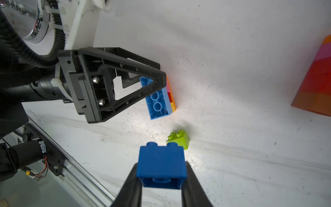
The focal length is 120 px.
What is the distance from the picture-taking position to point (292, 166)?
167 mm

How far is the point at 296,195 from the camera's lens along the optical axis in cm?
16.8

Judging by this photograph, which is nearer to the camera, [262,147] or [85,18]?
[85,18]

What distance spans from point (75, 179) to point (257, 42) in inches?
20.06

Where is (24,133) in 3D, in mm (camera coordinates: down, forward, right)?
(92, 377, -446)

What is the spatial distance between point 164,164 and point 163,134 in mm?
157

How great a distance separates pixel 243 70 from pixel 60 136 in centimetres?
47.3

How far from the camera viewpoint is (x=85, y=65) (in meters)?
0.103

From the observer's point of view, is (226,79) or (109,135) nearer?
(226,79)

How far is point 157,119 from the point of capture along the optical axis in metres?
0.232

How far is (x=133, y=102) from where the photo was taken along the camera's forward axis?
129 mm

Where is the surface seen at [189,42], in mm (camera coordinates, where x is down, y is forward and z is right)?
(-98, 200, 49)

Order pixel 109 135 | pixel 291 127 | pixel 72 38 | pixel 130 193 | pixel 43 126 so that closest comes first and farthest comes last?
pixel 130 193, pixel 72 38, pixel 291 127, pixel 109 135, pixel 43 126

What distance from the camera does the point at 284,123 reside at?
0.545 ft

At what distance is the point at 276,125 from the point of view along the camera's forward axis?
170mm

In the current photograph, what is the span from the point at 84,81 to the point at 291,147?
0.902ft

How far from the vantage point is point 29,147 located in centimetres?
32.3

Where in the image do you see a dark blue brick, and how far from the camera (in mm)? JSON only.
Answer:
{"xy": [161, 159], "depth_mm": 77}
